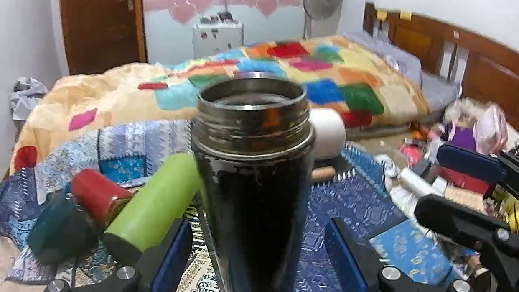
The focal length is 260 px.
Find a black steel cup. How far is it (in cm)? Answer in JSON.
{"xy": [253, 135], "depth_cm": 10.6}
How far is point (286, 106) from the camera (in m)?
0.108
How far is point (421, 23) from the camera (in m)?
1.106
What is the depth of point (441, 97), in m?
0.989
